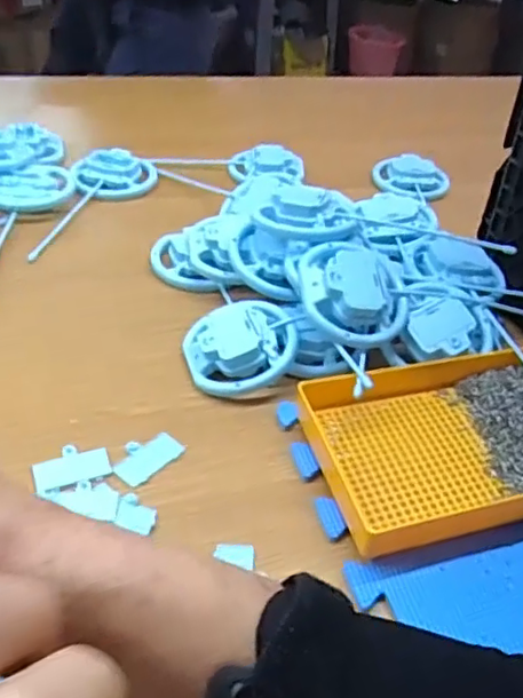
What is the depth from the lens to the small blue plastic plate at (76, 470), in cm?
50.0
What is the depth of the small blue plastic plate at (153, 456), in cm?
51.7
